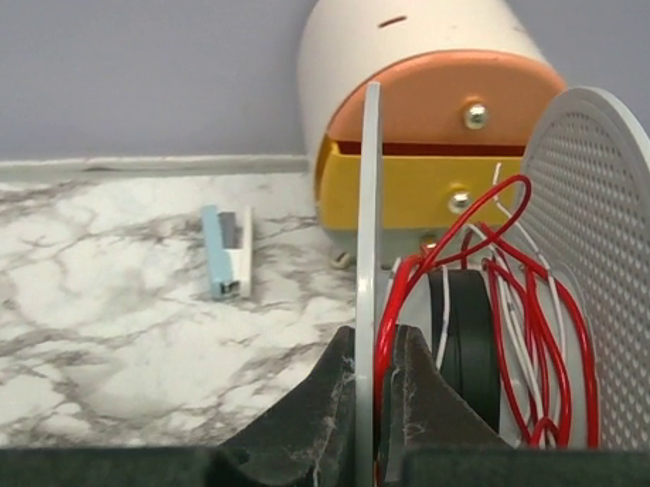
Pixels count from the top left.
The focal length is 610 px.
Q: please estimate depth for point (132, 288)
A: 59 cm
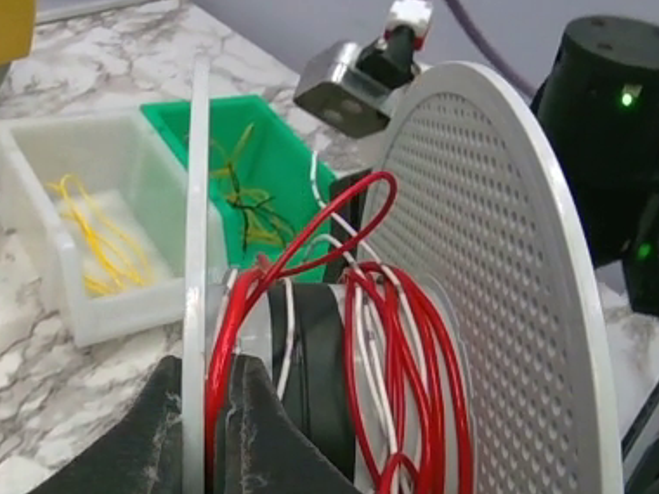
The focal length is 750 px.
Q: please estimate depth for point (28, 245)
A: 54 cm
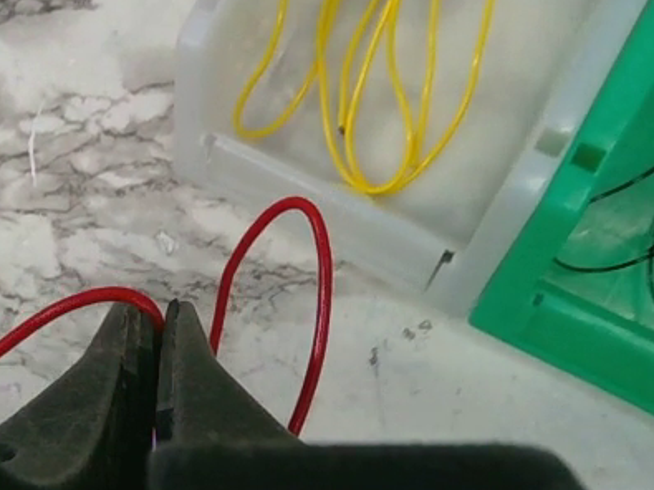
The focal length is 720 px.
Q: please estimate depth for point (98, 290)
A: 30 cm
